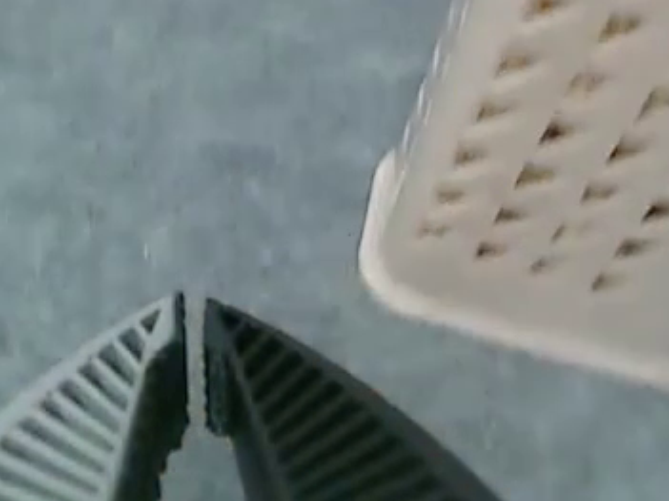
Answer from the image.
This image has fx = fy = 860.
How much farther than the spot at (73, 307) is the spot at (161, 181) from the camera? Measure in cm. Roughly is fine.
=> 4
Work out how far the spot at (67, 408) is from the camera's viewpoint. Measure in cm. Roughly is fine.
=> 10
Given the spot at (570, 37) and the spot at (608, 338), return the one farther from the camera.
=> spot at (608, 338)
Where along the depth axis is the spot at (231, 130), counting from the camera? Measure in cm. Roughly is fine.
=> 29
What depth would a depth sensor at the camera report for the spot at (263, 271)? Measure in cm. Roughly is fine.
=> 25
